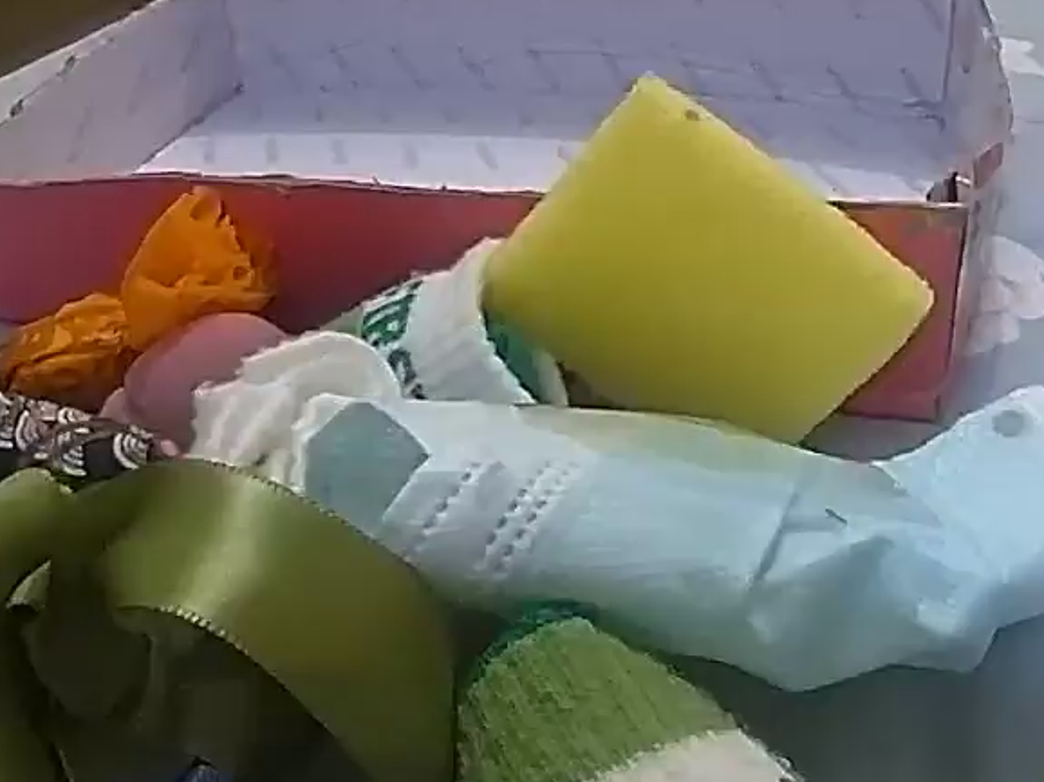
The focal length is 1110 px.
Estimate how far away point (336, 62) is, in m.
0.39
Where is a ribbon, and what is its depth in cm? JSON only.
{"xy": [177, 611], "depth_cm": 10.9}
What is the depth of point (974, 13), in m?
0.30
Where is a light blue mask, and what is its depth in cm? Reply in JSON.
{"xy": [773, 542], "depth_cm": 14.7}
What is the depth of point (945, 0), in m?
0.33
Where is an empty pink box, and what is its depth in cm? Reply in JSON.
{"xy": [53, 242], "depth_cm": 25.9}
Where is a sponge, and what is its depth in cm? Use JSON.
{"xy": [705, 279], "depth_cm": 18.7}
